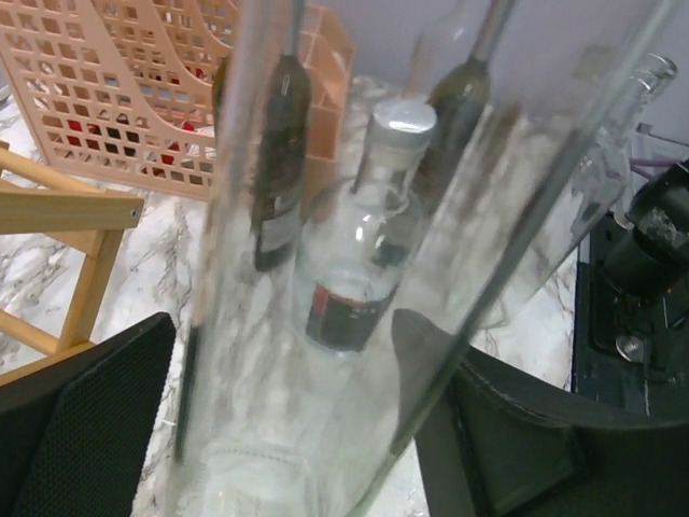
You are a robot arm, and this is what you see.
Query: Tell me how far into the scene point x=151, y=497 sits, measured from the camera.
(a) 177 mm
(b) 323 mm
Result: b
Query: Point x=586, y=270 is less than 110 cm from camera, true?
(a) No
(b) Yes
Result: b
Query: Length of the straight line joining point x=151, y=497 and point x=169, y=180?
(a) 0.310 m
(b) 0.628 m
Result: a
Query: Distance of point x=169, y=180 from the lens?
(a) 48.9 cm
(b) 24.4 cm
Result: a
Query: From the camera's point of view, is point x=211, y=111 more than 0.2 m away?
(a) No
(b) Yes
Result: b
